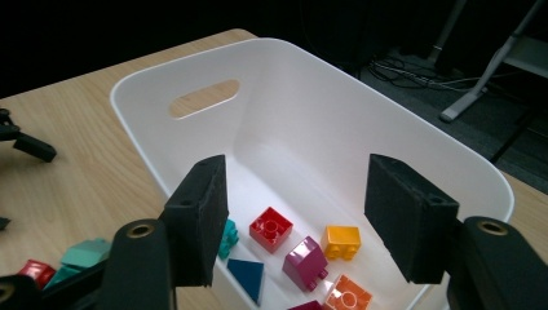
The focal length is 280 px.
Q: When the red block at 270,227 is moved to the white bin at 299,128, is the motion up or down in the image?
[1] up
[2] down
A: 1
Q: Quick one: the red block at 270,227 narrower than 0.66 inches?
[1] Yes
[2] No
A: 2
